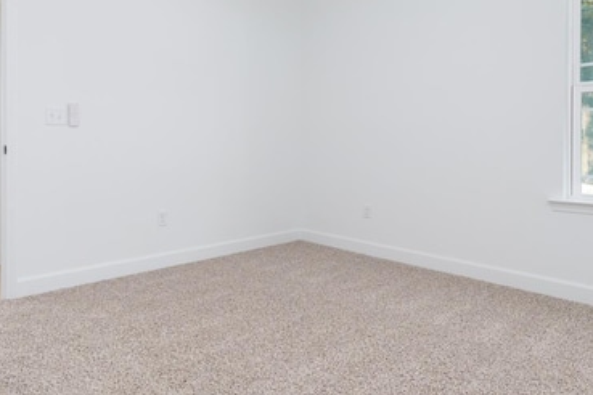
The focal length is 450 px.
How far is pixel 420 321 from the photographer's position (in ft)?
8.29

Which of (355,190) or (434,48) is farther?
(355,190)

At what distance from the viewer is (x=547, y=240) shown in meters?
2.96

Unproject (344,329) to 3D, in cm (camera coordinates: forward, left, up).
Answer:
(240, -24, -66)

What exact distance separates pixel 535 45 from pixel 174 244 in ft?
9.45

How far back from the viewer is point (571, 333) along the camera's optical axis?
2.42m

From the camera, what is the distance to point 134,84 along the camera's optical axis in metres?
3.16

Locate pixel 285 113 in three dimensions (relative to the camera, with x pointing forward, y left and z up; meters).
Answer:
(4.29, 0.12, 0.82)

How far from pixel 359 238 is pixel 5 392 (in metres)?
2.84

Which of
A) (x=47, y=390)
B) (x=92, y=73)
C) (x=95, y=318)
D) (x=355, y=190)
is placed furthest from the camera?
(x=355, y=190)

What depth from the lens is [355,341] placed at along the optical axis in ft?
7.45

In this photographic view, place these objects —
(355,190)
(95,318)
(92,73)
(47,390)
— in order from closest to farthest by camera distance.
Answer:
(47,390) → (95,318) → (92,73) → (355,190)

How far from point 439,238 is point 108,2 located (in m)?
2.92

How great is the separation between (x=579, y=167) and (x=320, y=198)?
211 centimetres

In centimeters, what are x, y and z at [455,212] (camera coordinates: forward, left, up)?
(338, -114, -9)

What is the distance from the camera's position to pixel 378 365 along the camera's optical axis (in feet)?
6.67

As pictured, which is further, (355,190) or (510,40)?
(355,190)

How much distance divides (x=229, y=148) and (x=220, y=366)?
7.27 ft

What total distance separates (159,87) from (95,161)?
74 centimetres

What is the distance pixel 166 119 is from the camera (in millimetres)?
3391

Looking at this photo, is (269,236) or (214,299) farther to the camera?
(269,236)

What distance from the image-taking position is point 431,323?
2509mm

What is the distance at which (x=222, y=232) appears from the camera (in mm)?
3880
